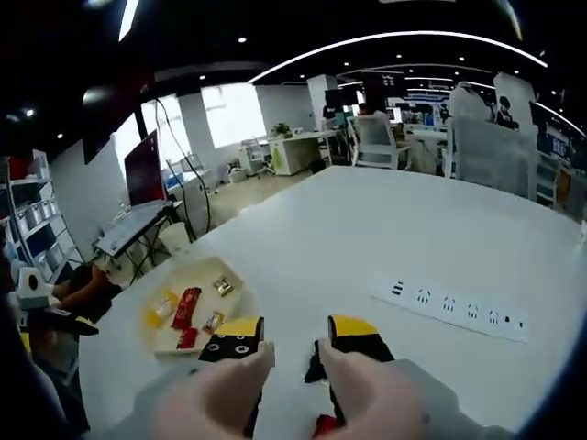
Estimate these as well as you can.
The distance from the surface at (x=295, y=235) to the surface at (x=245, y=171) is 4415 mm.
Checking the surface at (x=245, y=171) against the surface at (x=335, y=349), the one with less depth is the surface at (x=335, y=349).
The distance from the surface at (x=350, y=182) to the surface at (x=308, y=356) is 585 mm.
